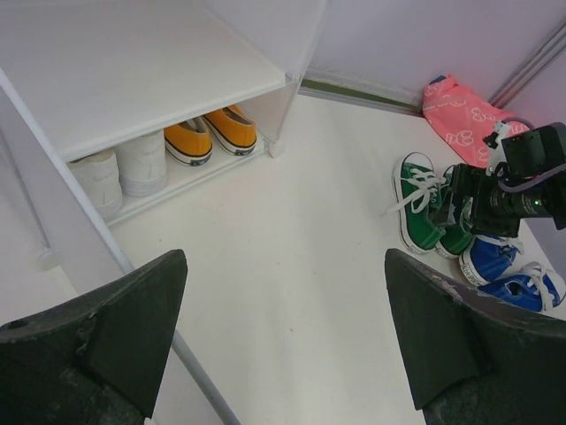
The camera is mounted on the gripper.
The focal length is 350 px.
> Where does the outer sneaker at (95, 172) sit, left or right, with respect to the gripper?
Left.
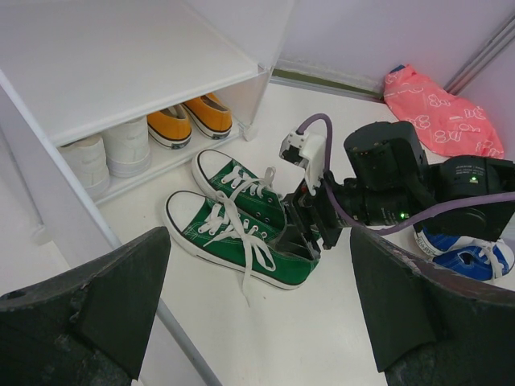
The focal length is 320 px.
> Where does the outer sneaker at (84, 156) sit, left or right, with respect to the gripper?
Left.
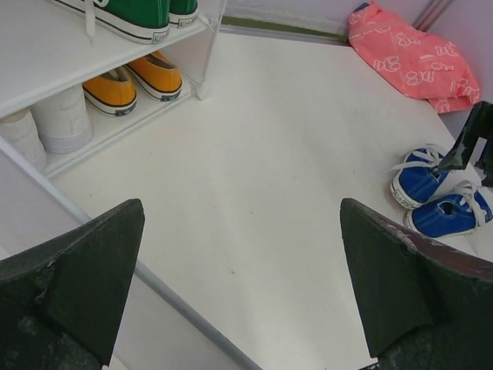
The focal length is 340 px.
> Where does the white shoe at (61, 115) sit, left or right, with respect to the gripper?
Left.
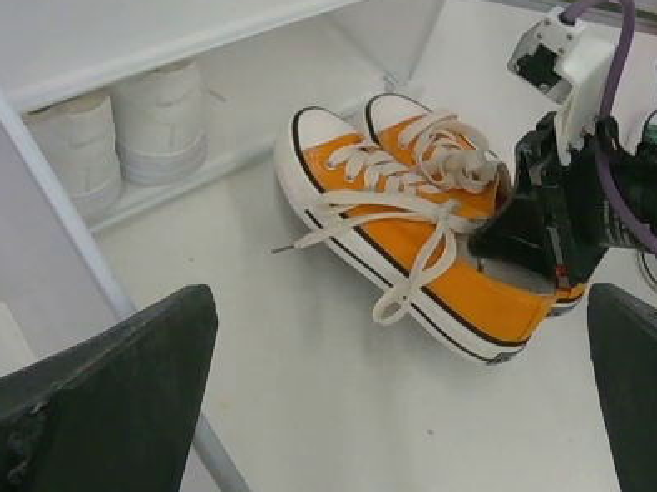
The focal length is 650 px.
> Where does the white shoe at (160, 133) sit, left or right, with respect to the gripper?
Left.
